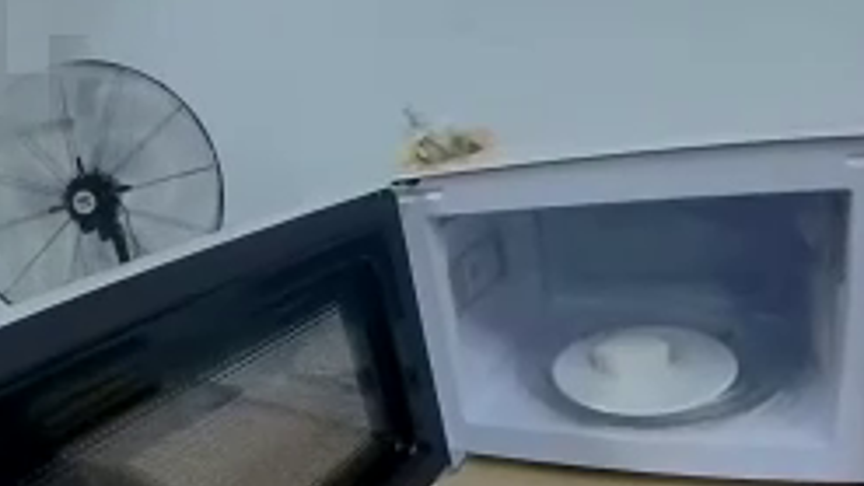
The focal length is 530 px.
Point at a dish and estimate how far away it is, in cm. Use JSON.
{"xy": [652, 368], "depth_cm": 41.8}
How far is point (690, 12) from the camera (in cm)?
95.6
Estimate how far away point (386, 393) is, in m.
0.376
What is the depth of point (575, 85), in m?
1.118
